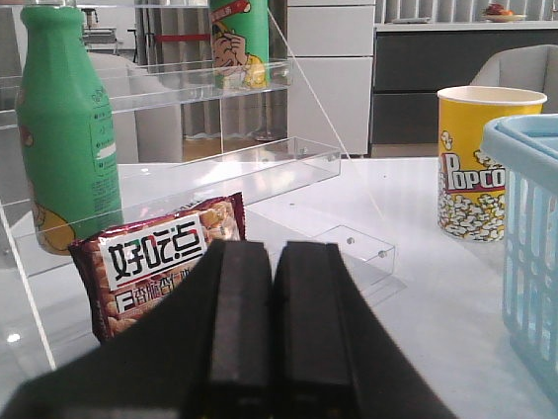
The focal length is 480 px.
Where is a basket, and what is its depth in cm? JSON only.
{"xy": [543, 150], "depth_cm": 31.5}
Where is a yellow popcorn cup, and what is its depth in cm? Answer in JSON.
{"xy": [470, 200], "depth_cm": 58.6}
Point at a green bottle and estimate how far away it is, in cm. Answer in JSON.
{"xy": [62, 104], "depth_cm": 34.0}
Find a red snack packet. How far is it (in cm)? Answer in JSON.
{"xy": [130, 264], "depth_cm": 34.7}
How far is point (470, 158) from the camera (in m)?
0.570
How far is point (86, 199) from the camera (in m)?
0.363
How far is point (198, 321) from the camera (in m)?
0.084
